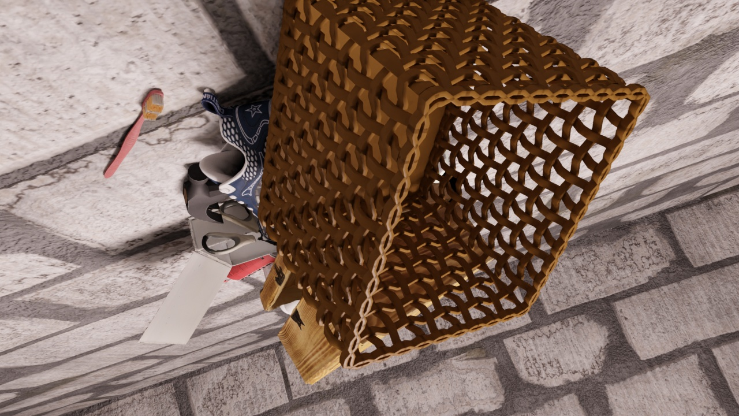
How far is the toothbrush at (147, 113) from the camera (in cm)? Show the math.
Edge pixels: (158, 88), (111, 176)
Real size across the line of sight ≈ 10.8 cm
Size in pixels = √((158 - 111)² + (176 - 88)²) = 100 px
Focal length ≈ 530 px
Depth = focal length · real size / size in pixels = 530 · 10.8 / 100 = 57.2 cm
